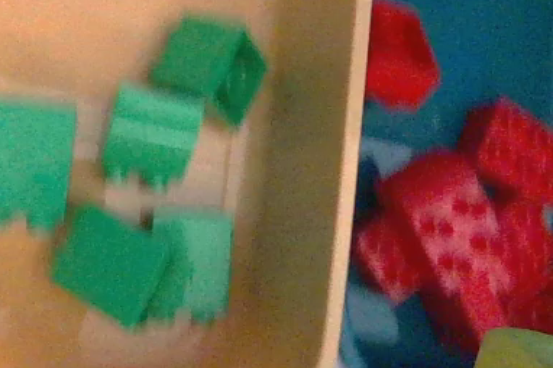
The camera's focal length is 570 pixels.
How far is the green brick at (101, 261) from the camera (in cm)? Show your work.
True size ≈ 3.6 cm
Edge pixels: (64, 243), (155, 289)
Apparent size = √((155 - 64)² + (289 - 243)²) = 102 px
Distance = focal length · true size / apparent size = 570 · 3.6 / 102 = 20.1 cm
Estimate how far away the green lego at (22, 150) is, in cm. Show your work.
True size ≈ 3.8 cm
Edge pixels: (14, 216), (29, 101)
Apparent size = √((29 - 14)² + (216 - 101)²) = 116 px
Distance = focal length · true size / apparent size = 570 · 3.8 / 116 = 18.7 cm
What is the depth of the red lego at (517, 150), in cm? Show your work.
True size ≈ 3.5 cm
Edge pixels: (502, 188), (531, 116)
Apparent size = √((531 - 502)² + (188 - 116)²) = 78 px
Distance = focal length · true size / apparent size = 570 · 3.5 / 78 = 25.6 cm
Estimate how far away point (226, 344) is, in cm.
22.2
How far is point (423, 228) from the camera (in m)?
0.215
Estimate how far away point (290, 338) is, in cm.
18.9
